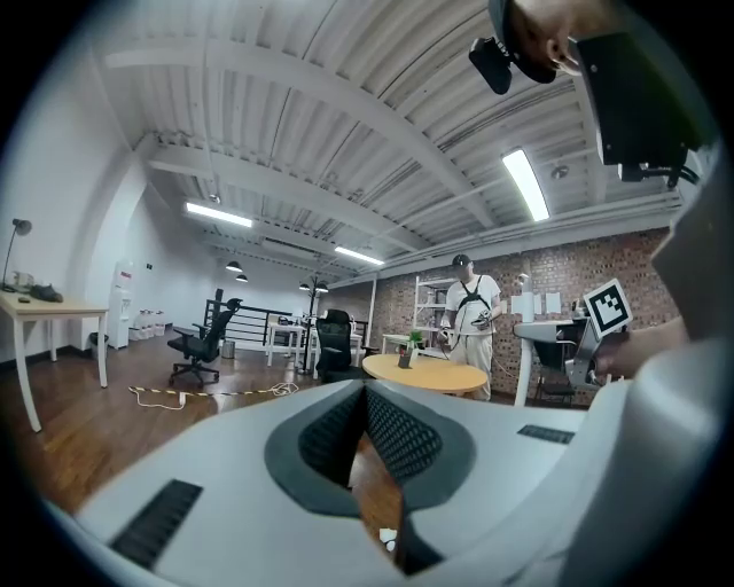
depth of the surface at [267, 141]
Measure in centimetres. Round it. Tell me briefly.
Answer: From the viewpoint of this photo, the surface at [267, 141] is 176cm away.
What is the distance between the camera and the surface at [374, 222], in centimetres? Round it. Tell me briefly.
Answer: The depth of the surface at [374, 222] is 340cm.
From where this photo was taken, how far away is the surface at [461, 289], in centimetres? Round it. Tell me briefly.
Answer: The z-distance from the camera to the surface at [461, 289] is 196cm.
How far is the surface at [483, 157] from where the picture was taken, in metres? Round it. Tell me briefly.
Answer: From the viewpoint of this photo, the surface at [483, 157] is 1.73m away.
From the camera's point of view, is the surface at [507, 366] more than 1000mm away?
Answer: yes
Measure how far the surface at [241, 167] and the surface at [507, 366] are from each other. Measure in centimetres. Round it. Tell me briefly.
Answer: The real-world distance between the surface at [241, 167] and the surface at [507, 366] is approximately 567cm.
